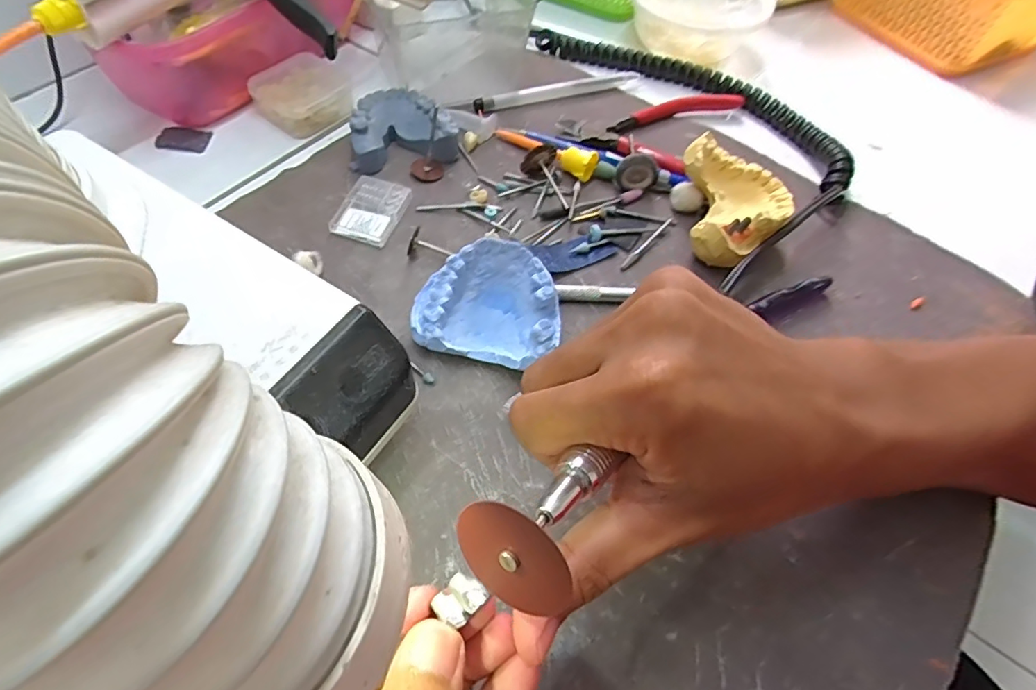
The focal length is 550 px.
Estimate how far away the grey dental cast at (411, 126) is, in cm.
35.1
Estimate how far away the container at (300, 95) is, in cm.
37.4
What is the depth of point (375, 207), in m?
0.317
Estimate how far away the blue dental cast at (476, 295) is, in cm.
26.3
